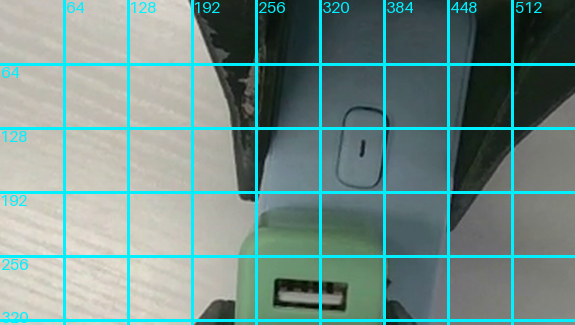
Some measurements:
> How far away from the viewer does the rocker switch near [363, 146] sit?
16.0 cm
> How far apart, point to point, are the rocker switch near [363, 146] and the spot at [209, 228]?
7.6 cm
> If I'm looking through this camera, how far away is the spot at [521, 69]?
13.4 cm
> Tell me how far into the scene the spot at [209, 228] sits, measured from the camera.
21.9 cm
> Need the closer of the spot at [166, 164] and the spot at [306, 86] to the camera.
The spot at [306, 86]
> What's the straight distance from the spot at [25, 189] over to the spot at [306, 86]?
10.4 cm
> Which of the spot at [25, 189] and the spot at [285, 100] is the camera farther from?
The spot at [25, 189]
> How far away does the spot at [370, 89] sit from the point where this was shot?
16.1 cm
